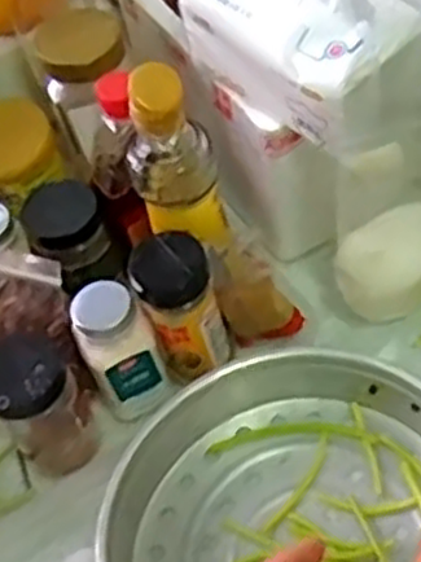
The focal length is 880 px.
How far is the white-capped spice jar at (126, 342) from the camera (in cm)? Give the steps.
Edges: (87, 284), (154, 409)
Actual size: about 10.2 cm
Size in pixels = sqrt((154 - 87)^2 + (409 - 284)^2) = 142 px
Depth = focal length * actual size / size in pixels = 880 * 10.2 / 142 = 63.2 cm
